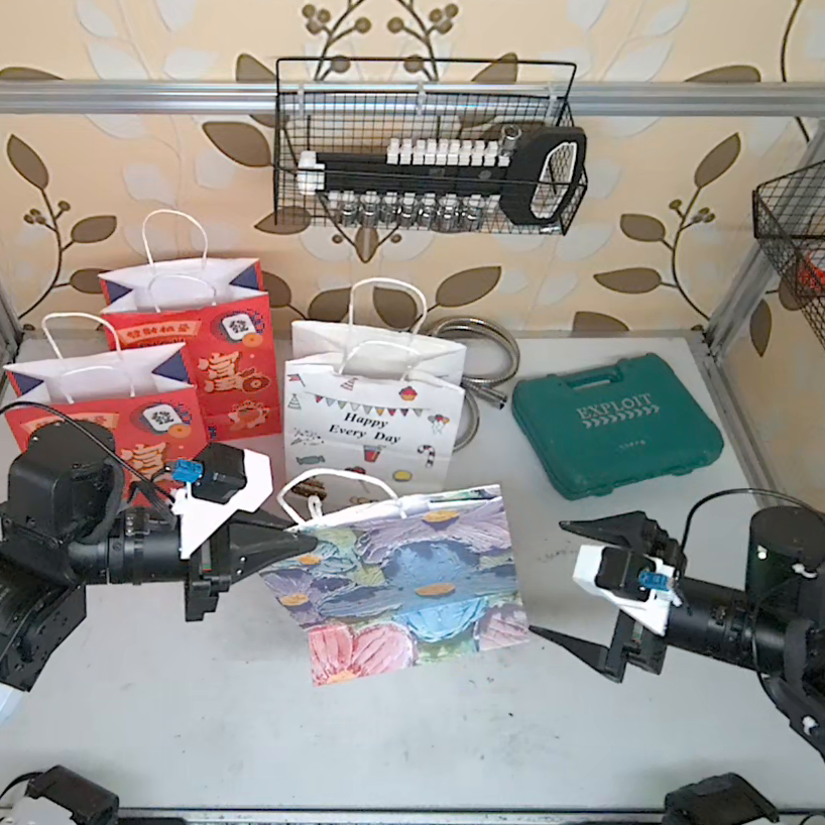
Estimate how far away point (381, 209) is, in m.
0.89
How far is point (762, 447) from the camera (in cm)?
114.8
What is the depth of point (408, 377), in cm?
83.4
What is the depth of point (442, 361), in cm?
84.6
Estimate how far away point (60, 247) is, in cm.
113.3
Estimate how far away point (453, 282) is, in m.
1.18
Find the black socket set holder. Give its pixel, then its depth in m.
(524, 175), 0.849 m
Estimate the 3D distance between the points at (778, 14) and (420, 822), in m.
1.00
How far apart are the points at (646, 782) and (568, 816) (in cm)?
10.0
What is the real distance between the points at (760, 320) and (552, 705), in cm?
73.4
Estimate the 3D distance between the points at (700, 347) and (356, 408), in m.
0.71
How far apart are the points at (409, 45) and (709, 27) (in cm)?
35.3
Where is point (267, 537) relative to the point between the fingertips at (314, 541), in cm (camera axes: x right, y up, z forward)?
-3.4, 0.9, -3.1
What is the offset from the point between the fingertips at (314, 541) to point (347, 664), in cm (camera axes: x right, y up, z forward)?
3.1, -13.7, 11.6
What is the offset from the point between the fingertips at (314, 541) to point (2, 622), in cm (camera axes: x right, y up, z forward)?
-18.9, -2.6, -13.3
